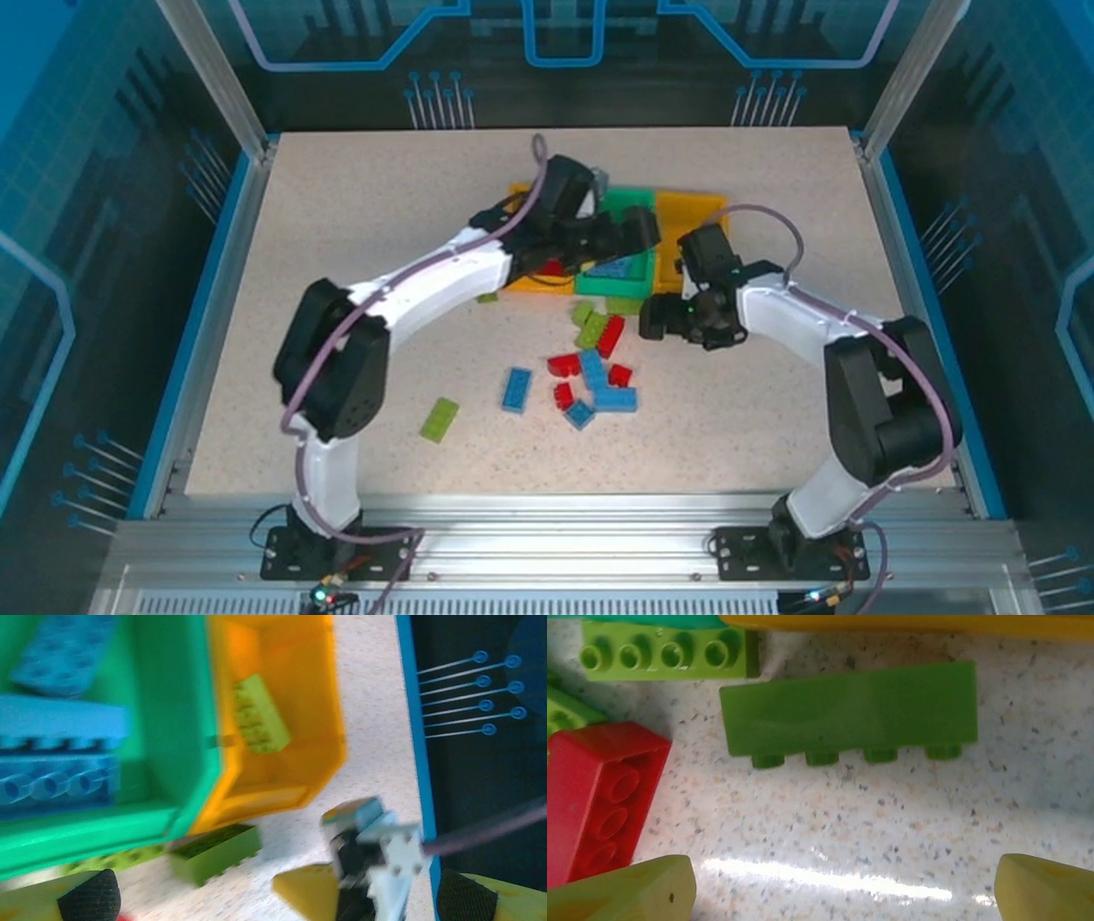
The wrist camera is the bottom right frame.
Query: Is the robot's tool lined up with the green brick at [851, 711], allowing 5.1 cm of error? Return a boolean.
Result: True
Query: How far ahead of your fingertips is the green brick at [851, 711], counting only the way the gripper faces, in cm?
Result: Looks like 1.4 cm.
